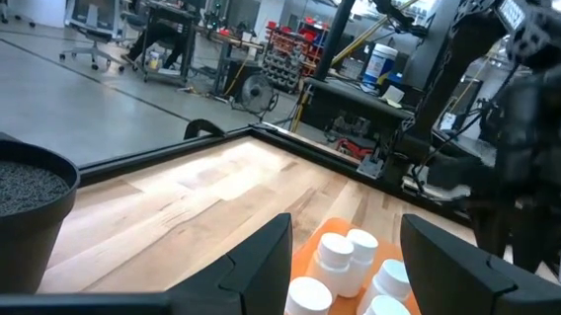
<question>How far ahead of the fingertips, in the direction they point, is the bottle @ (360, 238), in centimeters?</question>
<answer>21.3 cm.</answer>
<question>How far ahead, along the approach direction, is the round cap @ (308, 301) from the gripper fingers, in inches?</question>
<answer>3.8 in.</answer>
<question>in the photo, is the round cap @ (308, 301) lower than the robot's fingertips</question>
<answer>Yes.</answer>
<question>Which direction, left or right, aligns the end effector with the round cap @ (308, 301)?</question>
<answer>Left.</answer>
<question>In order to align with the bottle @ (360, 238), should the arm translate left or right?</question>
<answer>Right.</answer>
